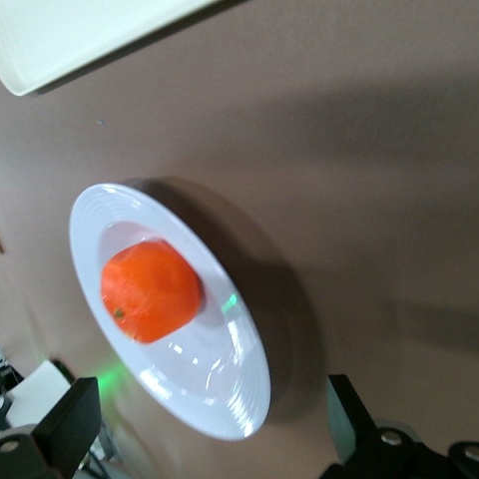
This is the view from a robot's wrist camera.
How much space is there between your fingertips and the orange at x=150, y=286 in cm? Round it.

11 cm, roughly.

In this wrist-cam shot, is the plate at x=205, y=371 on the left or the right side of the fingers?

Left, no doubt.

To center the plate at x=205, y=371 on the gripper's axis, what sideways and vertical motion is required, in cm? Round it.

Shift 2 cm left and 7 cm down.

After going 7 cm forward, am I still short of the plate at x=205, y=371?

Yes

